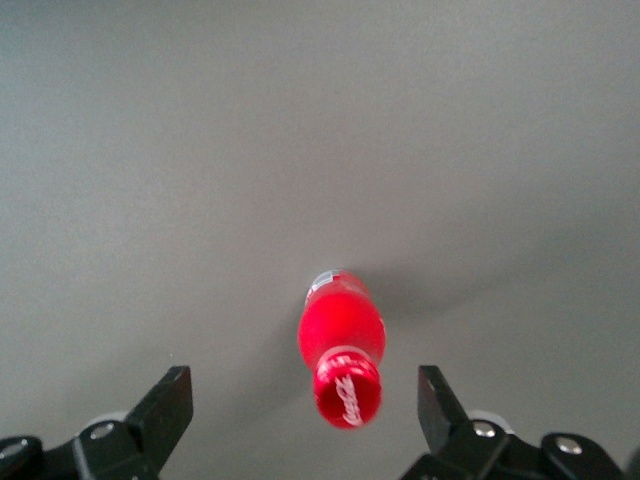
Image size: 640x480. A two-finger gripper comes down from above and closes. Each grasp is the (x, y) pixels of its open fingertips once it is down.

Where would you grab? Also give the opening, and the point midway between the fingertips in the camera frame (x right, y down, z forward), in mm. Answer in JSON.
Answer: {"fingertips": [[287, 364], [389, 338]], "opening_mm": 51, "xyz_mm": [7, 54, 188]}

